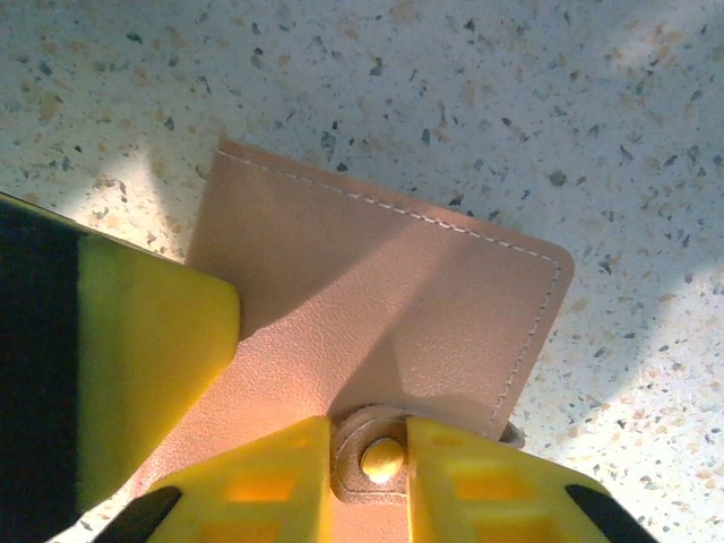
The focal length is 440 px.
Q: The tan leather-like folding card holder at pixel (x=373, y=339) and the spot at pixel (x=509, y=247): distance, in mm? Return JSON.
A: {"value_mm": 32}
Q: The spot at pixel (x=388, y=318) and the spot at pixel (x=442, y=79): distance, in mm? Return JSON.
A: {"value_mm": 50}
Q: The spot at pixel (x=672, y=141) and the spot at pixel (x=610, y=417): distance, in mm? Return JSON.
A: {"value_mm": 69}
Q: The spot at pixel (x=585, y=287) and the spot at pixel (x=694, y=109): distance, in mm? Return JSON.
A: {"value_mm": 44}
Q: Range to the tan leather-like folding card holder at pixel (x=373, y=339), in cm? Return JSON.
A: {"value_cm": 8.9}
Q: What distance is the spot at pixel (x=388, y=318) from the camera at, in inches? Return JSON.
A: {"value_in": 3.4}
